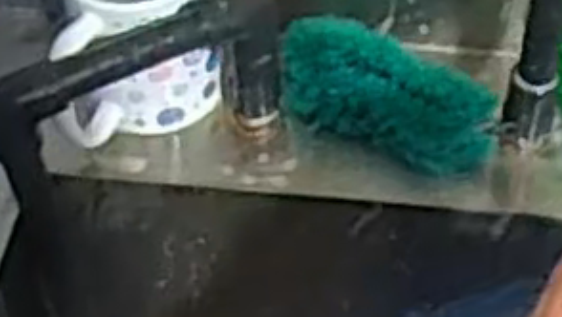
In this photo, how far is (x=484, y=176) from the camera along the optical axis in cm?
68.8

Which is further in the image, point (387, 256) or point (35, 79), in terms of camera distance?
point (387, 256)

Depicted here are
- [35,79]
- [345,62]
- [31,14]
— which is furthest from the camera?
[31,14]

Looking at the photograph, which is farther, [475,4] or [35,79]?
[475,4]

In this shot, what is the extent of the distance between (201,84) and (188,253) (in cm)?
10.1

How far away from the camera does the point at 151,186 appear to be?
27.53 inches

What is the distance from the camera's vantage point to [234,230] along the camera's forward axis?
715 mm

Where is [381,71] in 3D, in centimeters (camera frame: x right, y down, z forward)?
(5.4, -4.7, 67.0)

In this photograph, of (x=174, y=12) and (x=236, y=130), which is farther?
(x=236, y=130)

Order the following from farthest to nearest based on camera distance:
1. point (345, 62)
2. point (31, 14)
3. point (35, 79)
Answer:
1. point (31, 14)
2. point (345, 62)
3. point (35, 79)

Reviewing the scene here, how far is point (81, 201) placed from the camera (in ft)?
2.272

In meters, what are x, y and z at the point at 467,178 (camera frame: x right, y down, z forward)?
(0.104, 0.011, 0.687)

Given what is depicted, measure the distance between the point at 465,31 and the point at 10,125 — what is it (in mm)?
262

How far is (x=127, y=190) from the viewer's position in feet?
2.284

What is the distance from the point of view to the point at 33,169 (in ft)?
2.100

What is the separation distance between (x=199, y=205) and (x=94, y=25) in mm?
131

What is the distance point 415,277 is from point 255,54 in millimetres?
169

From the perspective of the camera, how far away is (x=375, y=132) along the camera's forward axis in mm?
671

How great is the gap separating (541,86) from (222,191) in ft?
0.619

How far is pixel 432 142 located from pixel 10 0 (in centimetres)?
27.0

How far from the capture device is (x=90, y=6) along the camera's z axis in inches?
24.68

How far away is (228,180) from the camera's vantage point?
67.9cm

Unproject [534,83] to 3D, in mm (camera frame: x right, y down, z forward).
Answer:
(130, -39, 628)
